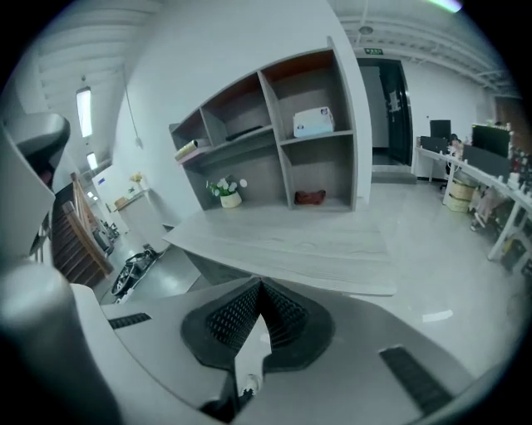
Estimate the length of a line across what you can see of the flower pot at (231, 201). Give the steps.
True size: about 11.9 cm
Edges: (221, 203), (240, 197)
Size in pixels = sqrt((240 - 221)^2 + (203 - 197)^2) = 20 px
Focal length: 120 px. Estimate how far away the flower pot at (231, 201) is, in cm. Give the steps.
Distance = focal length * true size / size in pixels = 120 * 11.9 / 20 = 71.4 cm
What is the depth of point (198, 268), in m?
0.743
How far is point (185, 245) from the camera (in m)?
0.489
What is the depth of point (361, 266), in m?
0.232
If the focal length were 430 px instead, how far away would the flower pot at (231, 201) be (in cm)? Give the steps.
Distance = focal length * true size / size in pixels = 430 * 11.9 / 20 = 255.8 cm
